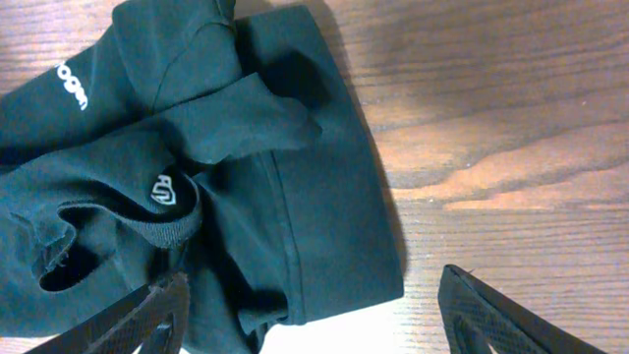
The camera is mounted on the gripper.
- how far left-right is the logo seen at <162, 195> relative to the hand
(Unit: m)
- Probably 0.077 meters to the left.
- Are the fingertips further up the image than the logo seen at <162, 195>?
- No.
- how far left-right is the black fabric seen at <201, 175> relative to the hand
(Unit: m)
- Probably 0.069 meters to the left.
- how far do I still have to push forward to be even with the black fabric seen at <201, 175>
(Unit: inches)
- Something like 4.3 inches.
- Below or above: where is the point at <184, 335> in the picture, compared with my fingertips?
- The point at <184, 335> appears below the fingertips in the picture.
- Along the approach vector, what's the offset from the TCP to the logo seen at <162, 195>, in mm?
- Something like 72 millimeters.
